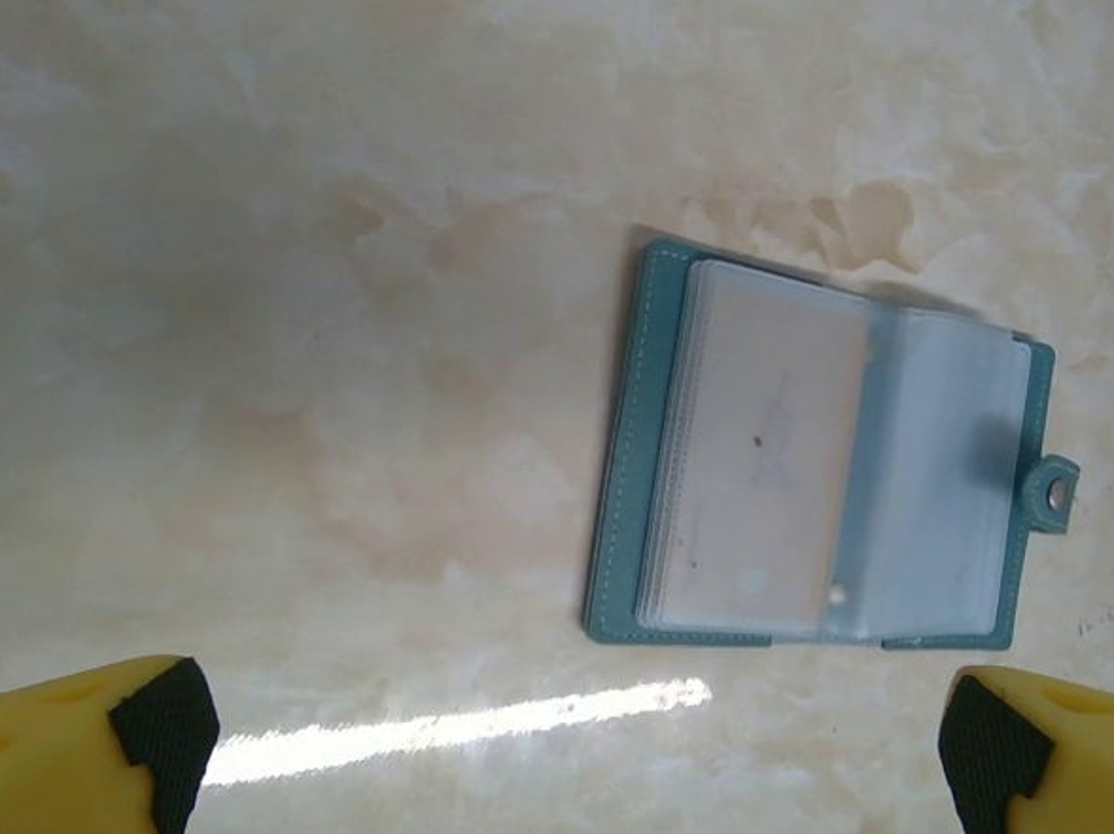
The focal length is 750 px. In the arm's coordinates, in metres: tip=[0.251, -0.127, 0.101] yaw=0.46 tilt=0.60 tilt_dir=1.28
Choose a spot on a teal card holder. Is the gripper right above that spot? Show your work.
Teal card holder: at (1041, 503)
Where the gripper would land: (414, 561)
Error right in the image ≈ 0.178 m
Error up in the image ≈ 0.008 m
Image right, in the arm's axes = (cos(yaw), sin(yaw)) = (cos(0.46), sin(0.46)) = (0.896, 0.444)
Image up, in the arm's axes = (-sin(yaw), cos(yaw)) = (-0.444, 0.896)
Move = error right × image right + error up × image up = 0.178 × (0.896, 0.444) + 0.008 × (-0.444, 0.896) = (0.156, 0.086) m
Target = tip + move = (0.251, -0.127) + (0.156, 0.086) = (0.407, -0.041) m
Distance to move = √(0.156² + 0.086²) = 0.178 m
Lined up (within 0.02 m)? 0.178 ≥ 0.02, so no
